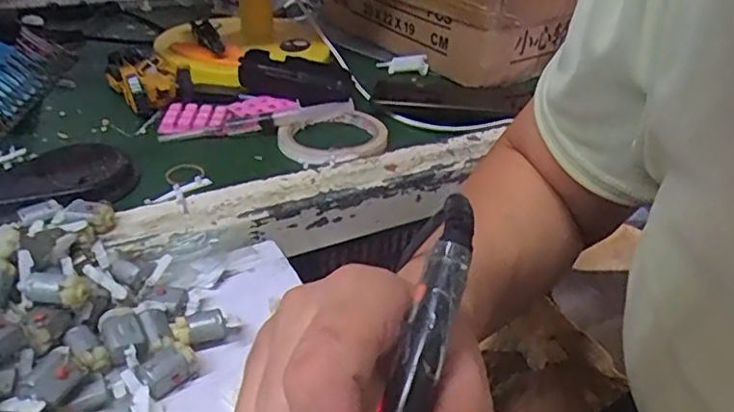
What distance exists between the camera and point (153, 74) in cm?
58.1

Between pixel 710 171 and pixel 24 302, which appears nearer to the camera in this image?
pixel 710 171

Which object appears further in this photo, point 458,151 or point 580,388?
point 580,388

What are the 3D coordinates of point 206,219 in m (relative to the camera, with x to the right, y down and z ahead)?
(-0.110, 0.010, 0.414)

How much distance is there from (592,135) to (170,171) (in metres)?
0.32

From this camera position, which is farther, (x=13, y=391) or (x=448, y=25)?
(x=448, y=25)

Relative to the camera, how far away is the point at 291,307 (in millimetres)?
201

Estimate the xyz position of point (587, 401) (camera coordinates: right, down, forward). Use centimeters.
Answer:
(21.5, 19.2, 58.8)

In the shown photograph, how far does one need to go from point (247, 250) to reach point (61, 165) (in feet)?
0.55

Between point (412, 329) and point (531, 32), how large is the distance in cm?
55.3

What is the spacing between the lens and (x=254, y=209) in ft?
1.40

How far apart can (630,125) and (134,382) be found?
0.921 feet

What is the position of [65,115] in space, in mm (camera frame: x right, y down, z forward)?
(-278, -84, 554)

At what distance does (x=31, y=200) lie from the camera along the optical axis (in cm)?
41.5

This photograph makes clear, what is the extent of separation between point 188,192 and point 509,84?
401 millimetres

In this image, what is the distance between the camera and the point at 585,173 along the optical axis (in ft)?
1.10

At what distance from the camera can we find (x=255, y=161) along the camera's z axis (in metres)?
0.51

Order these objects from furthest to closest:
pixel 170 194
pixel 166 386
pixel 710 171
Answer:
1. pixel 170 194
2. pixel 166 386
3. pixel 710 171

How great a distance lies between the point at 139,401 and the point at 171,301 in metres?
0.07

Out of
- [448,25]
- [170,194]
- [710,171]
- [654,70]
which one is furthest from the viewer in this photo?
[448,25]

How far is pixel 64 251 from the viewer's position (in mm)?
336

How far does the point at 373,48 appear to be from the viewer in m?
0.74

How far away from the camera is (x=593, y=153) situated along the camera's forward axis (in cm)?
32.1
